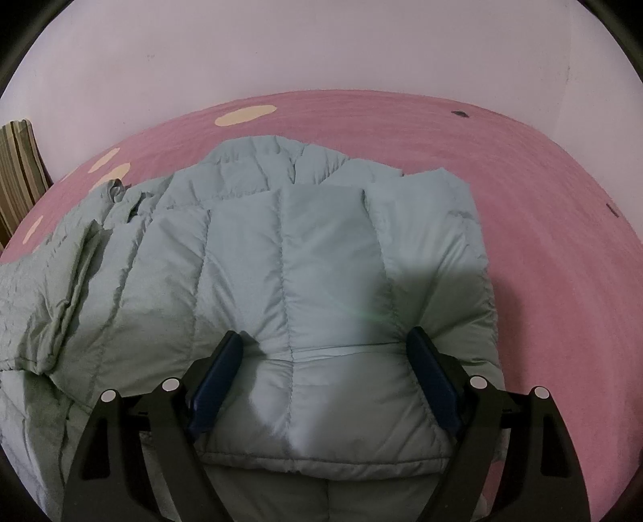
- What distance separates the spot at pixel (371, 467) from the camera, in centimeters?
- 6.2 cm
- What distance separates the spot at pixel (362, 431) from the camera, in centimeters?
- 7.2 cm
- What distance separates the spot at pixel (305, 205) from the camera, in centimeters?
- 13.6 cm
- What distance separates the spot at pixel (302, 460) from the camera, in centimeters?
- 6.5 cm
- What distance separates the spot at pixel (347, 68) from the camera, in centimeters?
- 38.7 cm
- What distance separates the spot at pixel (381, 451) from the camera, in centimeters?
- 6.5 cm
